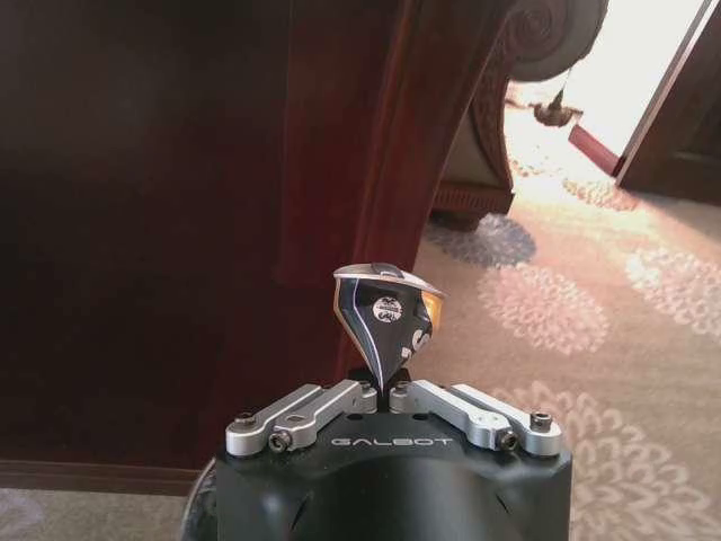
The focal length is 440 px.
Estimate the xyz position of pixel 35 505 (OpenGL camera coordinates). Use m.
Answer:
(-0.454, -0.330, -0.622)

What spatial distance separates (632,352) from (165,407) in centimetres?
103.0

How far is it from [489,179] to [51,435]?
3.716 feet

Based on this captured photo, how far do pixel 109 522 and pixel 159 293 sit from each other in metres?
0.37

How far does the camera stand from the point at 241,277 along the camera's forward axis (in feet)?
2.60

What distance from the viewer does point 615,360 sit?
1.02m

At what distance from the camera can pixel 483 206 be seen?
1280 millimetres

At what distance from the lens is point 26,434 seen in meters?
0.63

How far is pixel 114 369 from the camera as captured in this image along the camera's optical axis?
73.0 cm

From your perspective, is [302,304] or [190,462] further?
[302,304]

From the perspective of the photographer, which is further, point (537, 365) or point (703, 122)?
point (703, 122)

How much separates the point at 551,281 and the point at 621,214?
2.145 feet

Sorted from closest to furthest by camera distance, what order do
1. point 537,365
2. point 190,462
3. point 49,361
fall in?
point 190,462, point 49,361, point 537,365

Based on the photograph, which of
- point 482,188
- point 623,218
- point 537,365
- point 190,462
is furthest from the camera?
point 623,218

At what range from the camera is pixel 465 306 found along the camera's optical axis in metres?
1.11

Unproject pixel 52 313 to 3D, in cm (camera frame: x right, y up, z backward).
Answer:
(-49.9, -6.7, -72.0)

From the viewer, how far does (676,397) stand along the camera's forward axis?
0.96 metres

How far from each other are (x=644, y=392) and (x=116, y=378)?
1053 millimetres

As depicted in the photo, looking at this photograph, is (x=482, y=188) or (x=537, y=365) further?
(x=482, y=188)

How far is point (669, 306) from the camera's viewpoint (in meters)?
1.23

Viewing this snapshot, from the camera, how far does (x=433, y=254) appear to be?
4.161ft

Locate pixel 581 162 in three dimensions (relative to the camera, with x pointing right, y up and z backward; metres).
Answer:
(1.060, 0.518, -2.053)

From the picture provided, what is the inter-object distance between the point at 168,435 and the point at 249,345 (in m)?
0.19
